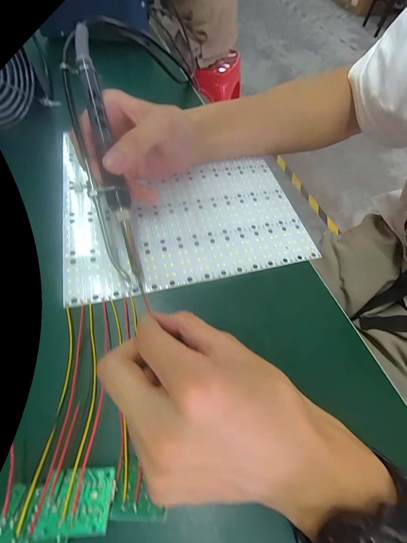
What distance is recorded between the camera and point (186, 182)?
0.905 ft

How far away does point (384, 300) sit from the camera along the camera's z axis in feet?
1.117

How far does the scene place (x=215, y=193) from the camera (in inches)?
10.54

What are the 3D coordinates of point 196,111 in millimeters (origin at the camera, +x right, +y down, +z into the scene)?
(-7, -165, 246)

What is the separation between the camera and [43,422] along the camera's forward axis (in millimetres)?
164

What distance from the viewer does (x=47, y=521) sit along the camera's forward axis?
12.4 cm

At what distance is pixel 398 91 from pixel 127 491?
0.402 m

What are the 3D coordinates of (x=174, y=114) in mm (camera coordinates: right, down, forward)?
(-27, -148, 225)

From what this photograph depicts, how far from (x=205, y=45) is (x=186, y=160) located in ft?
3.353

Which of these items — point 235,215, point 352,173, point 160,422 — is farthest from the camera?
point 352,173

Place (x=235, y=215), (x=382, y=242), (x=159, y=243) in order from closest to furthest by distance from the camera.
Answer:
(x=159, y=243) < (x=235, y=215) < (x=382, y=242)

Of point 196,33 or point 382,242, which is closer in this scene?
point 382,242

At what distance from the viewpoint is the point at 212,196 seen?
0.265 metres

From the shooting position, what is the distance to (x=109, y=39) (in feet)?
0.944

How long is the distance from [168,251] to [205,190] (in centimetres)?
9.2

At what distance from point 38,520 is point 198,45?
4.198 ft

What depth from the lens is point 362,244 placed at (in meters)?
0.378

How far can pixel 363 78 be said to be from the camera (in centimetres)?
27.5

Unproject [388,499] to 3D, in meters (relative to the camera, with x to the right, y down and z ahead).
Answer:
(0.083, 0.102, 0.107)

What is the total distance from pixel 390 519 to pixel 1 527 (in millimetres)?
183

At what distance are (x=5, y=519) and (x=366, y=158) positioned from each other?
1.627m

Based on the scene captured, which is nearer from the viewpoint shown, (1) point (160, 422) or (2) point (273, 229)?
(1) point (160, 422)
